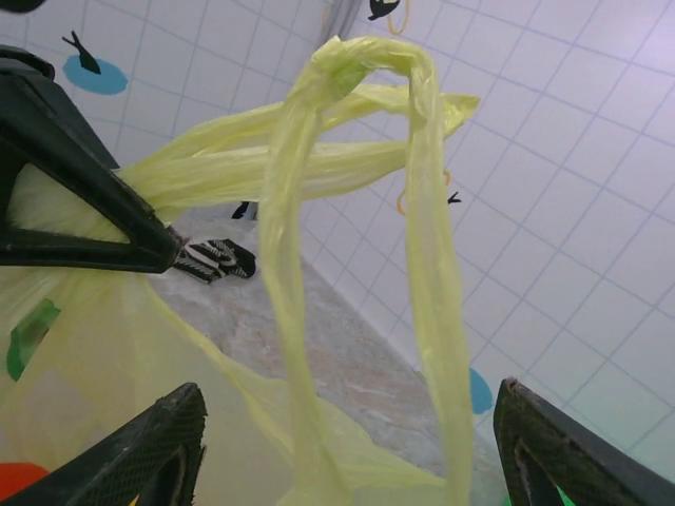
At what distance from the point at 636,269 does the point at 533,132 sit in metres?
0.223

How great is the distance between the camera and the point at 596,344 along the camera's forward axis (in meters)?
0.519

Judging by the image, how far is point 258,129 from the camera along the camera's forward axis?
0.141m

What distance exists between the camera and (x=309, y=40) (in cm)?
78.6

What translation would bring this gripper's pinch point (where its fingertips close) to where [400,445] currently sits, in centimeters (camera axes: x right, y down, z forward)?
(7.0, 20.0, 40.7)

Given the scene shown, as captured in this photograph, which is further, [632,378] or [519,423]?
[632,378]

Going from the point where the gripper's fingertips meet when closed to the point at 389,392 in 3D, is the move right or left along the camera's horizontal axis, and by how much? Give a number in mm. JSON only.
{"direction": "right", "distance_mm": 66}

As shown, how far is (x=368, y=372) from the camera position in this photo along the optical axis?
0.602 m

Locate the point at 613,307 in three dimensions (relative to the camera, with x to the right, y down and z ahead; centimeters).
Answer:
(33.8, 6.7, 50.8)

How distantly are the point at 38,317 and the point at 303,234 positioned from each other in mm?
725

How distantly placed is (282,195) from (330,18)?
78.3 centimetres

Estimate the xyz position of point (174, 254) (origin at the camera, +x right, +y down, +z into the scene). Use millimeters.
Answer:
(-62, 0, 153)

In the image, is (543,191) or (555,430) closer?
(555,430)

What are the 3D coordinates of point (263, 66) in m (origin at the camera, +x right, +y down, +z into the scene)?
(-0.145, -0.346, 0.761)

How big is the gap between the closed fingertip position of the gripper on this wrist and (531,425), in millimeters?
38

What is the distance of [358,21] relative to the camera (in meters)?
0.779

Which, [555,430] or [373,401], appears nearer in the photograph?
[555,430]

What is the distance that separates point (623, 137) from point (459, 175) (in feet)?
0.716

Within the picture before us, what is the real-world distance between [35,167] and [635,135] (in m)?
0.594

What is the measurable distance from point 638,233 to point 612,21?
26.9 cm

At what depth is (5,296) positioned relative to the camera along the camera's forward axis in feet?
0.488

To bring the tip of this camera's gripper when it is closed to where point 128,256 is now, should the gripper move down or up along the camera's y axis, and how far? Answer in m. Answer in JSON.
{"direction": "up", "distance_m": 0.034}

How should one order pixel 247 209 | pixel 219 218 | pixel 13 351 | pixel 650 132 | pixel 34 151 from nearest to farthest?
pixel 34 151 < pixel 13 351 < pixel 650 132 < pixel 219 218 < pixel 247 209

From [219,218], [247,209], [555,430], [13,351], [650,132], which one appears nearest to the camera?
[555,430]

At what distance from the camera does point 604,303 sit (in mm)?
514

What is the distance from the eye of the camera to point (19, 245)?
5.41 inches

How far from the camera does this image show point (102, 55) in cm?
59.5
